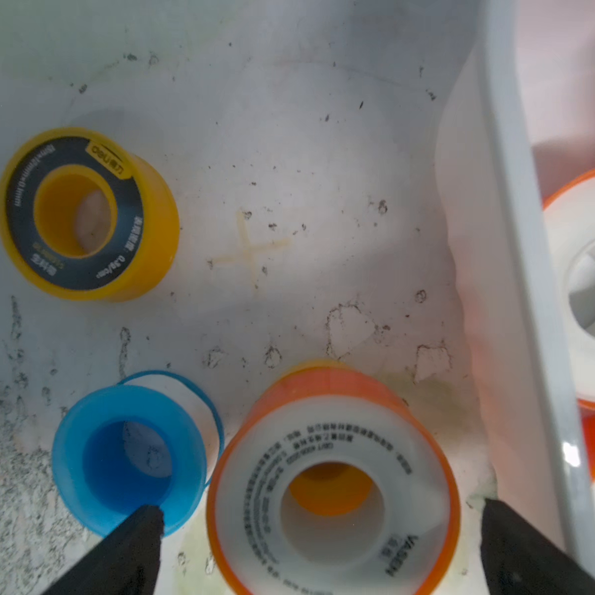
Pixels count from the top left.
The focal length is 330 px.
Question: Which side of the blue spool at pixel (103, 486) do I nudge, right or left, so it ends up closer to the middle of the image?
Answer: left

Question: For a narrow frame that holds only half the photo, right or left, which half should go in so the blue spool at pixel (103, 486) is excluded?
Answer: right

